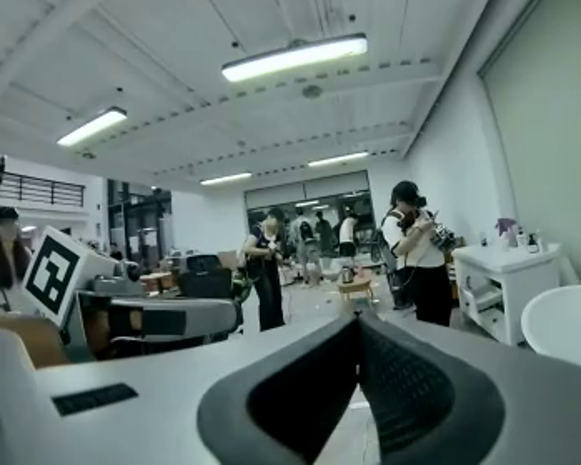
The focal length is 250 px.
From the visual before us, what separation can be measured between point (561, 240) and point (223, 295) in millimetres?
2933

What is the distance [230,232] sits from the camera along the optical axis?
4822mm

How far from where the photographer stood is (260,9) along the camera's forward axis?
4.863 feet

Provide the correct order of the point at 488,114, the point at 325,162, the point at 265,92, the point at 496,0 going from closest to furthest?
the point at 496,0
the point at 488,114
the point at 265,92
the point at 325,162

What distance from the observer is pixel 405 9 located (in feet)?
4.567

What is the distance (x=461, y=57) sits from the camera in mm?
1772

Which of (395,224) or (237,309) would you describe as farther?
(395,224)

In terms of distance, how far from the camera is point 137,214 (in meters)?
5.264

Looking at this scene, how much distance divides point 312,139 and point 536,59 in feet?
11.568

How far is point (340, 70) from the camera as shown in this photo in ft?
7.667

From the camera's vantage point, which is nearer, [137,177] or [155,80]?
[155,80]

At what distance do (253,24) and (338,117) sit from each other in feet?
7.242

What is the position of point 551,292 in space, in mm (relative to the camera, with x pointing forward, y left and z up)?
(832, -1263, -373)

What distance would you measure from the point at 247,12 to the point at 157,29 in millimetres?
740

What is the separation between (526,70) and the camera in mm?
1104

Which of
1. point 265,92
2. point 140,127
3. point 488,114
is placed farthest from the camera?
point 140,127

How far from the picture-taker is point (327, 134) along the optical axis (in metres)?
4.098

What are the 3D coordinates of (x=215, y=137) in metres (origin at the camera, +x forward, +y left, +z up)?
(3.900, 1.239, 1.456)

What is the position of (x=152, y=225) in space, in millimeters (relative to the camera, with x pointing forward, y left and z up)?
(5208, 2861, 75)

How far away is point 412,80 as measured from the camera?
86.07 inches

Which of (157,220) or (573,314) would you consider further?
(157,220)

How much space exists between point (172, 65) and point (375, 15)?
75.41 inches

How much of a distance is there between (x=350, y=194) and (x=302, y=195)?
2.879 feet
